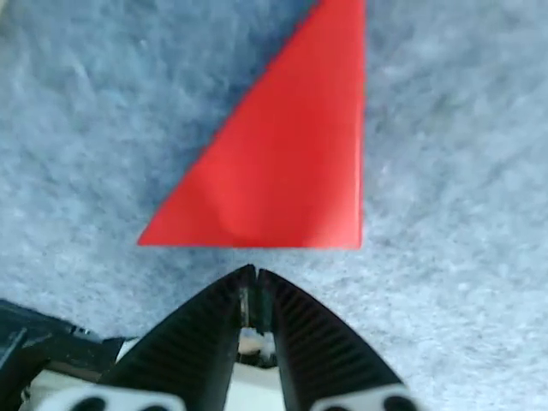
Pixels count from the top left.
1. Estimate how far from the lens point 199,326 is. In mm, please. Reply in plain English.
Point 199,326 has a depth from the camera of 95 millimetres.
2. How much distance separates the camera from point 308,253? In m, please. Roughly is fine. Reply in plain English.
The estimated depth of point 308,253 from the camera is 0.12 metres.
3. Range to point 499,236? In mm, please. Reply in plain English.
In camera coordinates, point 499,236 has a depth of 112 millimetres.
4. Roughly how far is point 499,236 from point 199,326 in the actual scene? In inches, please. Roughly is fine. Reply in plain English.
The 3D distance between point 499,236 and point 199,326 comes to 3 inches.
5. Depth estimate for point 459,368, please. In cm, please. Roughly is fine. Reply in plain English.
The depth of point 459,368 is 16 centimetres.
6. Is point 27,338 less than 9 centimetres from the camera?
no
